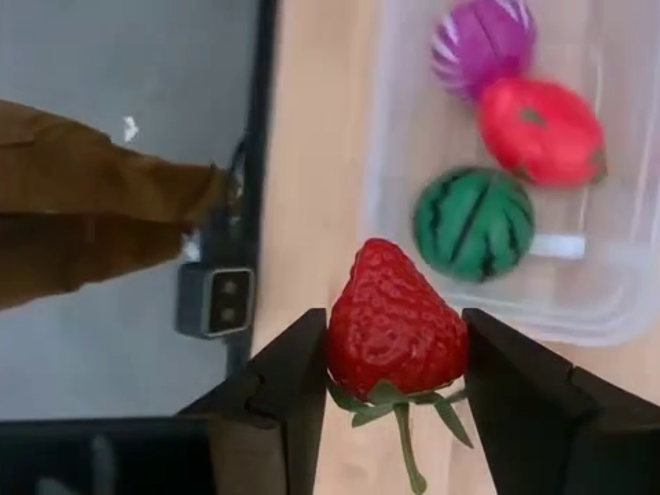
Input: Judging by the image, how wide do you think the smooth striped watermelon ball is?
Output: Somewhere near 57 mm.
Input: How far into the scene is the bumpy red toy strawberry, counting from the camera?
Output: 88 mm or so.
